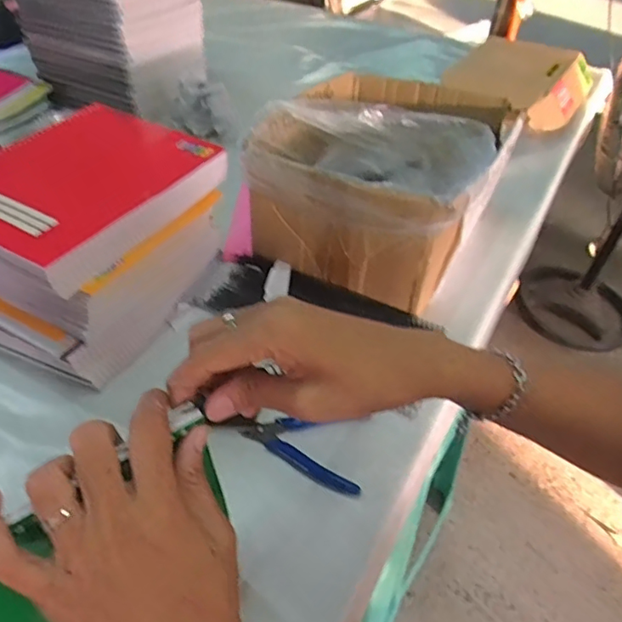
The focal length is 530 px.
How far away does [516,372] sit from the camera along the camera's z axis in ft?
0.996

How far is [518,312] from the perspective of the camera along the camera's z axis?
1.672m

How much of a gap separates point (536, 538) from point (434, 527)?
0.755 ft

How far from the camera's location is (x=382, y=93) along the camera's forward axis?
74.0 cm

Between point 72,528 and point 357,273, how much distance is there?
434mm

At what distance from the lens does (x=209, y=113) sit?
864 millimetres

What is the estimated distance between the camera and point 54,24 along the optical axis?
0.884 meters

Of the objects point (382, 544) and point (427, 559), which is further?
point (427, 559)

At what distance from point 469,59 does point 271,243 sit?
1.842ft

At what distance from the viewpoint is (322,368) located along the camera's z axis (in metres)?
0.271

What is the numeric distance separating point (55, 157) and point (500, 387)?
1.700 feet

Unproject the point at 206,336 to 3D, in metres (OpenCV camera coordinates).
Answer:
(-0.056, 0.013, 0.284)

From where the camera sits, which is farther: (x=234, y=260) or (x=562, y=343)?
(x=562, y=343)

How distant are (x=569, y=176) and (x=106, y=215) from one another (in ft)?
4.958

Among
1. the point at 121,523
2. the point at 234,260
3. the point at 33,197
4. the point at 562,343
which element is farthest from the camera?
the point at 562,343

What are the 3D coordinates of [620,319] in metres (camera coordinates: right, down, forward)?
(0.999, 0.029, 1.709)

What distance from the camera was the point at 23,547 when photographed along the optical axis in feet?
0.779

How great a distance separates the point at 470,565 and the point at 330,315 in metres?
1.107

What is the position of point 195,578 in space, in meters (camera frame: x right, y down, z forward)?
(-0.053, 0.122, 0.242)

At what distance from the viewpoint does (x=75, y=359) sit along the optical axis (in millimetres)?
507

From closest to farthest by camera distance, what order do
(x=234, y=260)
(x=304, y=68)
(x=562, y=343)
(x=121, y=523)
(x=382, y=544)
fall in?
1. (x=121, y=523)
2. (x=382, y=544)
3. (x=234, y=260)
4. (x=304, y=68)
5. (x=562, y=343)

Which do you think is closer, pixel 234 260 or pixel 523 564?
pixel 234 260

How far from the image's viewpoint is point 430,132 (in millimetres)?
666
